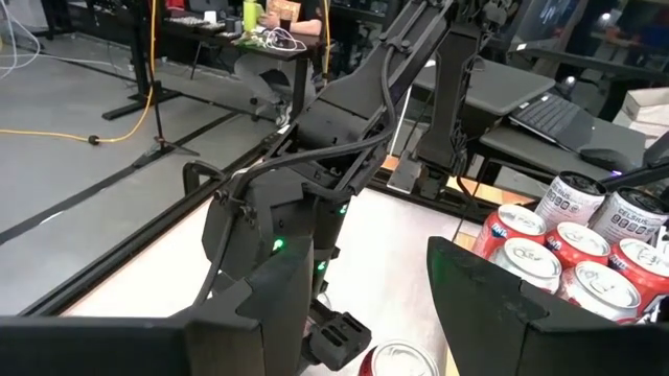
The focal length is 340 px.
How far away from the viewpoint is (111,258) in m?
0.441

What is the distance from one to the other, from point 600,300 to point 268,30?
7.025ft

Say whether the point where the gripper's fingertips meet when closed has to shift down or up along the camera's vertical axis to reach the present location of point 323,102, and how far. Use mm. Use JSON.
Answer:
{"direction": "up", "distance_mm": 94}

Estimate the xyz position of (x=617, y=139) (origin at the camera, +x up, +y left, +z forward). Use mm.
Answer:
(157, -845, 1010)

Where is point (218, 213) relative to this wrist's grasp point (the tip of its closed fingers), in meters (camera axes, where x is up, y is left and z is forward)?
(0.002, 0.099, 0.143)

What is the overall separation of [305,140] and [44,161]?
2.378 metres

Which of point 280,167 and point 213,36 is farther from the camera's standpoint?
point 213,36

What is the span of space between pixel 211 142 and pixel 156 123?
1.606ft

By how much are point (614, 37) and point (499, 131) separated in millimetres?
3132

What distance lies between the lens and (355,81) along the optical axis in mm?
293

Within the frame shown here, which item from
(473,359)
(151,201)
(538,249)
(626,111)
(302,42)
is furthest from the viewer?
(626,111)

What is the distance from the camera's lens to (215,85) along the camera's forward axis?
3.262m

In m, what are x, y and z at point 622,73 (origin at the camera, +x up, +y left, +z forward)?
(1.018, -2.463, 2.890)

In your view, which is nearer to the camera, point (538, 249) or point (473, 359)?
point (473, 359)

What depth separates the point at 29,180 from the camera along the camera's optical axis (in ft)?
5.927

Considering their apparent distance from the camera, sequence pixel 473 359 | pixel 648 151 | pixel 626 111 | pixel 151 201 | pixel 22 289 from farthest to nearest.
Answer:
pixel 626 111 → pixel 151 201 → pixel 22 289 → pixel 648 151 → pixel 473 359

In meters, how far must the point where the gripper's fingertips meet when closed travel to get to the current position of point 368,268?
0.420

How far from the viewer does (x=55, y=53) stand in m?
3.297

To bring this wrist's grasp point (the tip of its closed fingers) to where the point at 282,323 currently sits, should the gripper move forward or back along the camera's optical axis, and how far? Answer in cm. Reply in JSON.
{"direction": "back", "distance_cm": 4.1}

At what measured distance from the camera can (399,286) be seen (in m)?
0.496

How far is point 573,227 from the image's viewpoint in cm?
38.8

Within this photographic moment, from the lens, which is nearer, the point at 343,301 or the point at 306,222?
the point at 306,222

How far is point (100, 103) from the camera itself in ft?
8.681

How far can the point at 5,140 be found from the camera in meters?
2.067

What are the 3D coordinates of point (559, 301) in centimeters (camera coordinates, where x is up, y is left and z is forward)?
(-2.1, -4.3, 6.5)

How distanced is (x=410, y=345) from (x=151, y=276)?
0.345m

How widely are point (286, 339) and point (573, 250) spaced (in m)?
0.391
